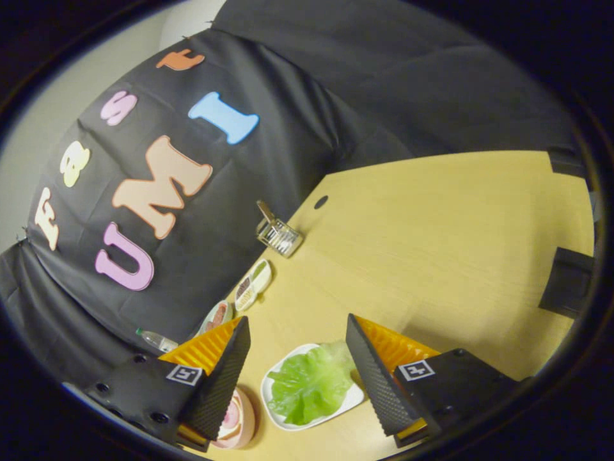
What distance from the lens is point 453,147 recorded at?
0.549 meters

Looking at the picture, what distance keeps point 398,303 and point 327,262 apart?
0.191 m

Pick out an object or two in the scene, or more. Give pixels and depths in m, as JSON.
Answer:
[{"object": "leafy greens", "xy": [311, 384], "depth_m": 0.183}]

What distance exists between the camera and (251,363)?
0.318 metres

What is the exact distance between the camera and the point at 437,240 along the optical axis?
220mm

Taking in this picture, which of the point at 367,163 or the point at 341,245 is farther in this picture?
the point at 367,163

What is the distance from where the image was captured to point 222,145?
0.739m

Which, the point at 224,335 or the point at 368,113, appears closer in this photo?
the point at 224,335

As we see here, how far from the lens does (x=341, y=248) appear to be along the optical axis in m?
0.381

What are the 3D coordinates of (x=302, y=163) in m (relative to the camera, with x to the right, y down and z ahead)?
(-0.015, -0.310, 0.809)

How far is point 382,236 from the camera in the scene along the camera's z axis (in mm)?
310

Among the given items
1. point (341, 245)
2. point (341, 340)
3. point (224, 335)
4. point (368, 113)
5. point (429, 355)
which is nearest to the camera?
point (429, 355)

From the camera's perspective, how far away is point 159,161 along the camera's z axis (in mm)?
662

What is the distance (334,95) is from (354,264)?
0.858 metres

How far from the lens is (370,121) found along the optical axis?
0.760 m

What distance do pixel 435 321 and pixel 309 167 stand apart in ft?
2.563

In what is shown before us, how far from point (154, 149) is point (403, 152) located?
3.481 feet

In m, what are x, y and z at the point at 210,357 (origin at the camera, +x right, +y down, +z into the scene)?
(-0.049, 0.074, 0.079)
